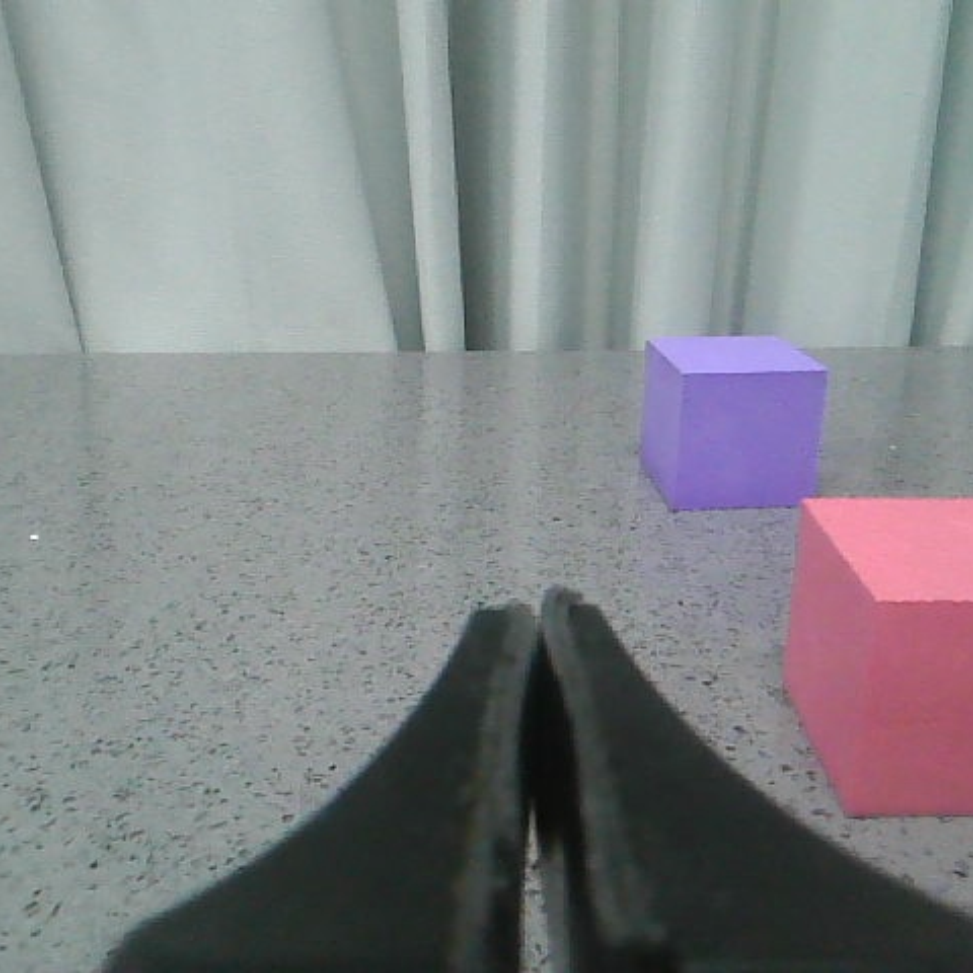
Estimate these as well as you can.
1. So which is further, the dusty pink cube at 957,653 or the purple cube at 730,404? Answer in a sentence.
Of the dusty pink cube at 957,653 and the purple cube at 730,404, the more remote from the camera is the purple cube.
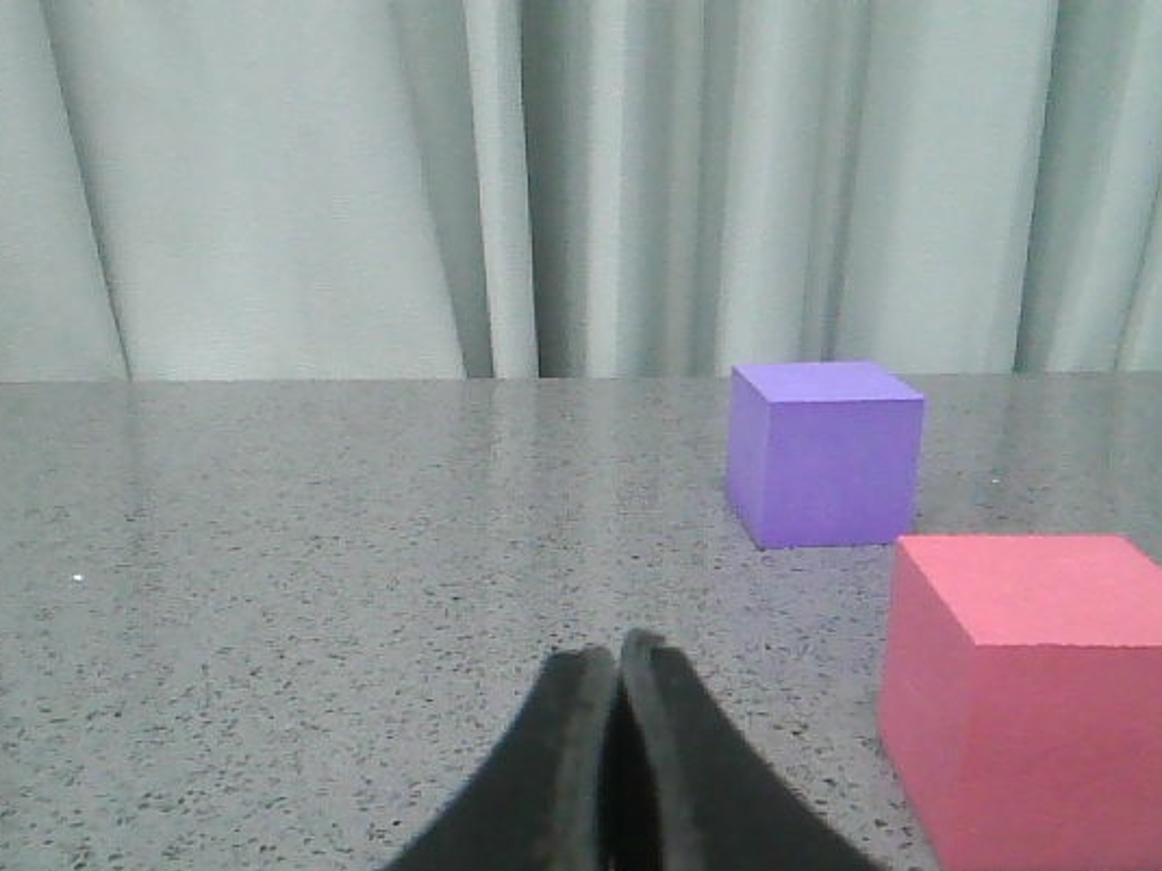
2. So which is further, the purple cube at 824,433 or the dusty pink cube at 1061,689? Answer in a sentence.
Of the purple cube at 824,433 and the dusty pink cube at 1061,689, the more remote from the camera is the purple cube.
